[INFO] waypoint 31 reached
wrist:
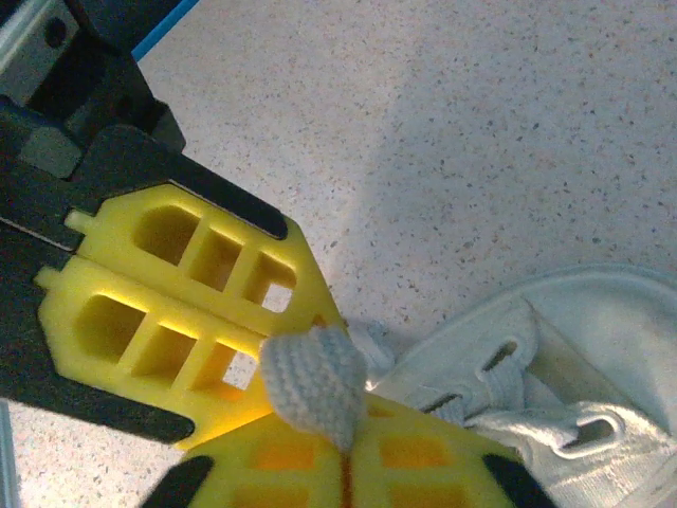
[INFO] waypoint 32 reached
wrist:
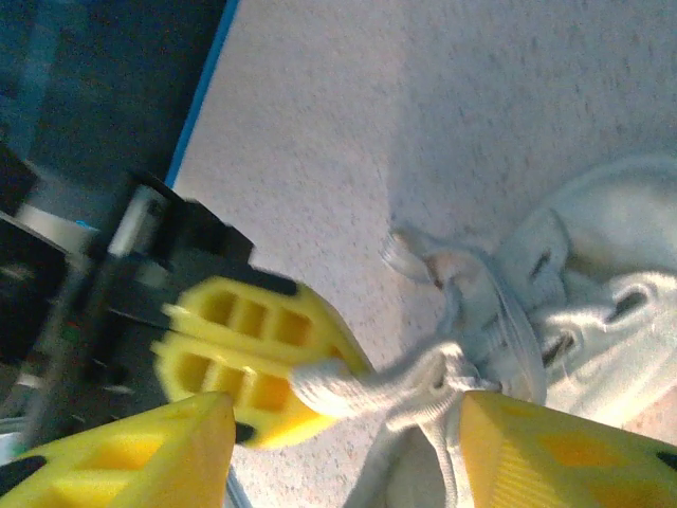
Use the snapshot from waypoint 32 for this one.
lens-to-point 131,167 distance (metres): 0.62
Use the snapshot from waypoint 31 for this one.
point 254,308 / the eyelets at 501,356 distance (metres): 0.11
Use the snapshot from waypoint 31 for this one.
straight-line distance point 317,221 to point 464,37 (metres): 0.17
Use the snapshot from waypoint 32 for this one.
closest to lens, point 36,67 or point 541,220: point 541,220
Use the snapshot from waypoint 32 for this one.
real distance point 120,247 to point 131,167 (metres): 0.55
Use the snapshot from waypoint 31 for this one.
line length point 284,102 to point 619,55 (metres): 0.24
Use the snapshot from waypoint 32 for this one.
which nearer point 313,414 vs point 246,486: point 313,414
